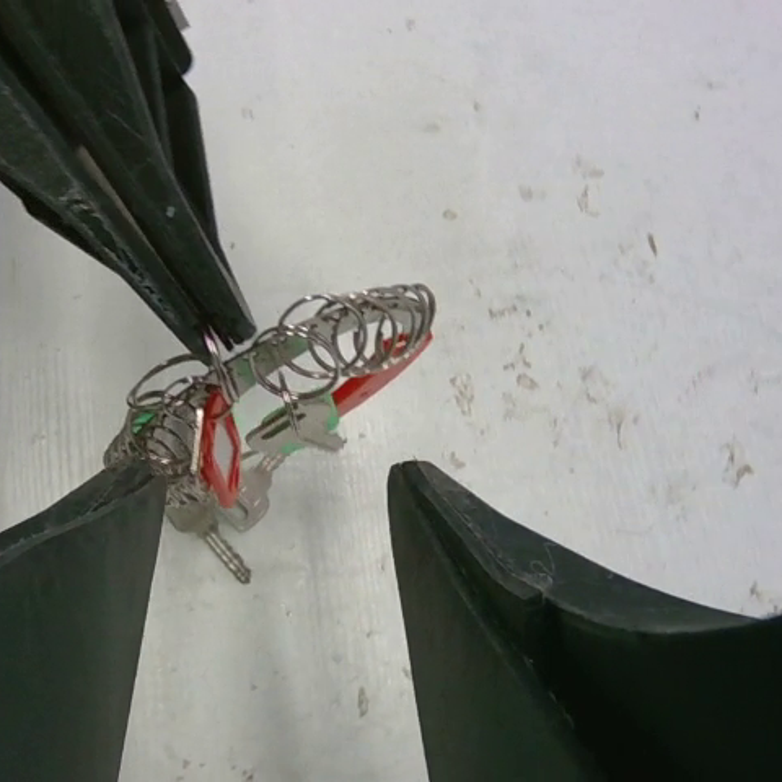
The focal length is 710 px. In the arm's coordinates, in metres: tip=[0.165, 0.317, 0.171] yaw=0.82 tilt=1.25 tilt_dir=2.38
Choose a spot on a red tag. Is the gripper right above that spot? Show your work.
Red tag: pixel (222, 460)
Where the gripper would land: (269, 577)
Offset right in the picture ≈ -0.012 m
Offset up in the picture ≈ 0.012 m
Picture right, in the arm's axes = (cos(yaw), sin(yaw)) = (cos(0.82), sin(0.82)) = (0.682, 0.731)
Picture up, in the arm's axes = (-sin(yaw), cos(yaw)) = (-0.731, 0.682)
Move = offset right × picture right + offset up × picture up = -0.012 × (0.682, 0.731) + 0.012 × (-0.731, 0.682) = (-0.017, -0.001) m
Goal = tip + move = (0.165, 0.317) + (-0.017, -0.001) = (0.148, 0.316) m
Distance to move = √((-0.017)² + (-0.001)²) = 0.017 m
Lined up (within 0.02 m)? 0.017 < 0.02, so yes
